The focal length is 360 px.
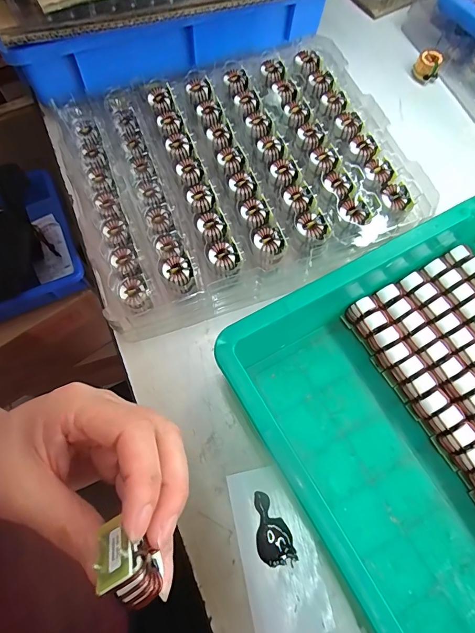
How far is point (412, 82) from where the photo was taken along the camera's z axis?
44.0 cm

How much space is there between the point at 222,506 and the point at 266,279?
0.185 metres

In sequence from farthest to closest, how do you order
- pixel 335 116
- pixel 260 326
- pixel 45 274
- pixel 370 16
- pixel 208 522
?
1. pixel 45 274
2. pixel 370 16
3. pixel 335 116
4. pixel 208 522
5. pixel 260 326

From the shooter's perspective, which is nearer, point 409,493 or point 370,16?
point 409,493

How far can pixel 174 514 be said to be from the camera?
0.145m

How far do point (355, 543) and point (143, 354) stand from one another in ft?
0.730

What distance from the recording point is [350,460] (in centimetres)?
28.5

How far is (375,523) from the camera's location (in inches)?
10.60

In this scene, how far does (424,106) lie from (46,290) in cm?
59.6

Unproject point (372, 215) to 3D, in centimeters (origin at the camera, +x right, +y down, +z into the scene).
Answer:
(11.8, -8.9, 31.6)

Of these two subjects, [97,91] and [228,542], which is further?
[97,91]

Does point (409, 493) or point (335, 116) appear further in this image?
point (335, 116)

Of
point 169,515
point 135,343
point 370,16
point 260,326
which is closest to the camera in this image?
point 169,515

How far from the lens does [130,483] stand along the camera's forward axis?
136 millimetres

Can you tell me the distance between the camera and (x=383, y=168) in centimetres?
33.6

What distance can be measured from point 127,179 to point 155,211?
0.148ft

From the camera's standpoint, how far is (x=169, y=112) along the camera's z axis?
36.5cm

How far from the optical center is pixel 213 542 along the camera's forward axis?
269 mm

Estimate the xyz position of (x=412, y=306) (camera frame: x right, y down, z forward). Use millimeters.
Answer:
(147, -9, 304)

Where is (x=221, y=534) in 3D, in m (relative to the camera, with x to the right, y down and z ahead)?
(-0.012, 0.164, 0.271)

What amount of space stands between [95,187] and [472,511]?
419mm

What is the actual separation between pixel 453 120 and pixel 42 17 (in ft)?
1.419

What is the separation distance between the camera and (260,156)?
0.344 meters
